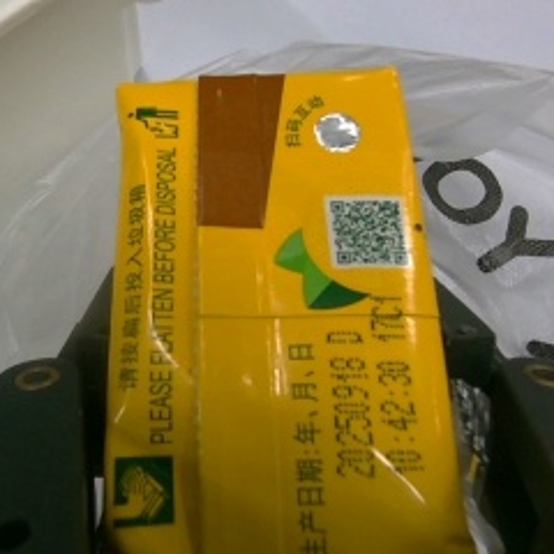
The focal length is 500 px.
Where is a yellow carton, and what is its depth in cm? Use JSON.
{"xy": [280, 446], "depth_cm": 6.6}
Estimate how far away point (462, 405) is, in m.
0.076
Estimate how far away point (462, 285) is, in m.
0.173
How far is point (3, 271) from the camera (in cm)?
16.4
